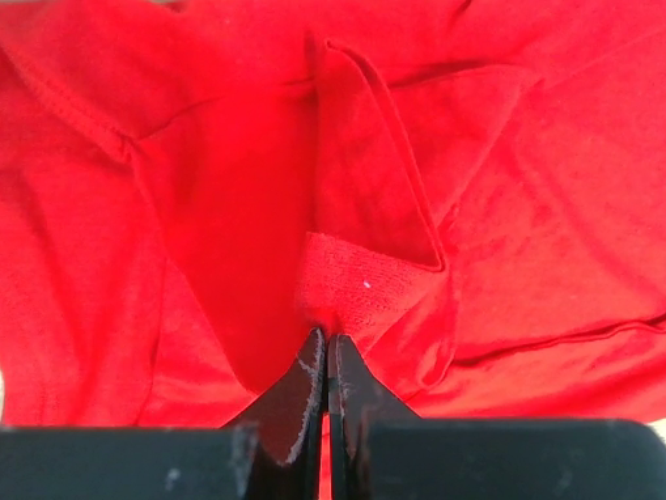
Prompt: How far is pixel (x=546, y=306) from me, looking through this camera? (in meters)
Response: approximately 0.334 meters

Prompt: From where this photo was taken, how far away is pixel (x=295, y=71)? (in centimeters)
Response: approximately 24.0 centimeters

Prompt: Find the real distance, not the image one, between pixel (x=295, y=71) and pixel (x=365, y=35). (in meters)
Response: approximately 0.037 meters

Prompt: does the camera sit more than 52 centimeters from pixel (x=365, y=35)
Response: no

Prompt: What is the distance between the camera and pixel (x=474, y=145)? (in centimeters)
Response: approximately 26.4 centimeters

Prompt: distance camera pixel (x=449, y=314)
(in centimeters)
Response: approximately 30.7 centimeters

